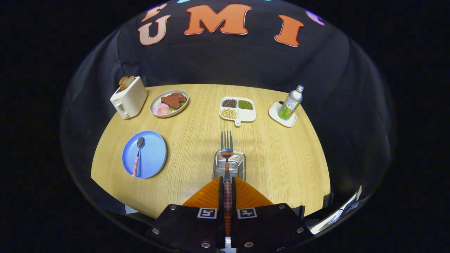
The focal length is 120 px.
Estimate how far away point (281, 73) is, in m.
0.588
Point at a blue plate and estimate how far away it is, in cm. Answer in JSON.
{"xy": [154, 154], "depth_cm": 34.2}
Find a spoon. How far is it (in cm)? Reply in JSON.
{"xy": [137, 156], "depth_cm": 31.1}
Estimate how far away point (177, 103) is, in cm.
48.2
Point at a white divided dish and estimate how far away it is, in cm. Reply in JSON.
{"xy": [248, 116], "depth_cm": 46.9}
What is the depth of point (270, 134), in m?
0.422
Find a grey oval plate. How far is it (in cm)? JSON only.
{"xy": [156, 105], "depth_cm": 48.3}
